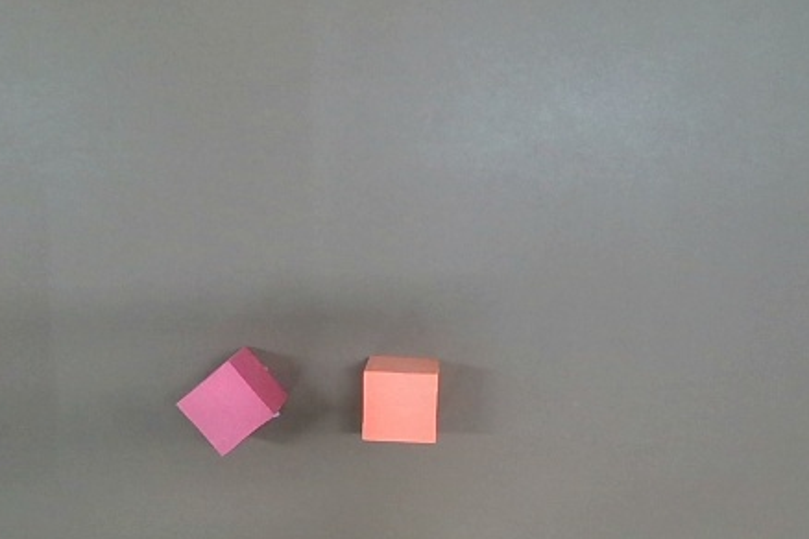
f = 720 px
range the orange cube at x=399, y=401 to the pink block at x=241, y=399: 13.0 cm
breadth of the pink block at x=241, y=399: 7.3 cm
